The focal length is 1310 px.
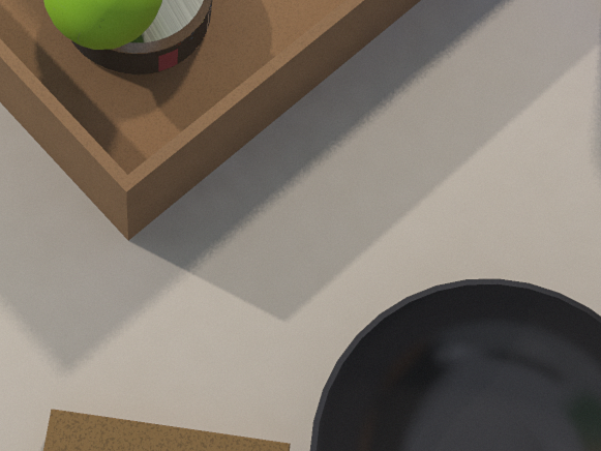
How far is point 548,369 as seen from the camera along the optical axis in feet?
2.270

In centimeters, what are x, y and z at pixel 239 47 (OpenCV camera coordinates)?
(-3.5, -10.2, 74.7)

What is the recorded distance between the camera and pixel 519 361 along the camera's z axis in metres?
0.694

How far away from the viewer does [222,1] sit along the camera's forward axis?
75.5 cm

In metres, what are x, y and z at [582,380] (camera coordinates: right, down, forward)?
(0.148, 0.081, 0.687)

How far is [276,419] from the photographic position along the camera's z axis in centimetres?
68.2

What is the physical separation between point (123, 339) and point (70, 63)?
16.1 centimetres

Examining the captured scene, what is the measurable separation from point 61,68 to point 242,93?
0.128 m

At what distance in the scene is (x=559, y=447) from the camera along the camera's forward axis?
0.689 meters

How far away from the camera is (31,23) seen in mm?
737

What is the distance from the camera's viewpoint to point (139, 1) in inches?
25.80

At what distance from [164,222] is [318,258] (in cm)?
8.5

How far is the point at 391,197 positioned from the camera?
2.395ft

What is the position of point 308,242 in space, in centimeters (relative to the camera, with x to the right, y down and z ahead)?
(0.5, 0.9, 71.6)

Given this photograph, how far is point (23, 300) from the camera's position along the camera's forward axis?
0.688 m
